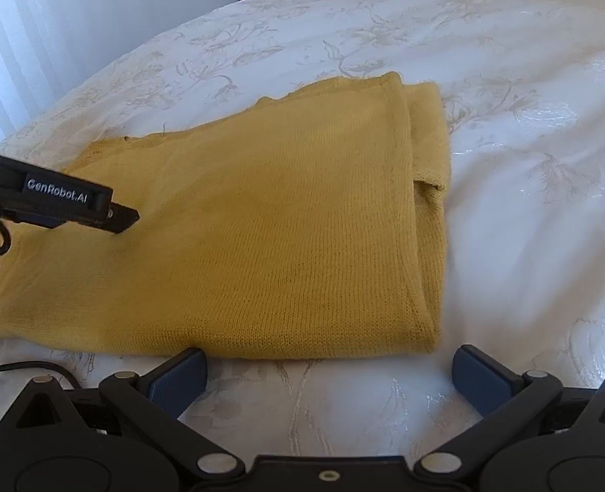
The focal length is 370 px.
Find a white embroidered bedspread. Give the pixel, then the depth in cm. If something is missing from the image, reply can't see it.
(555, 184), 16.6 centimeters

When you look at this picture and think about how far things are from the camera, which would you say is nearer, the point at (116, 479) or the point at (445, 231)?
the point at (116, 479)

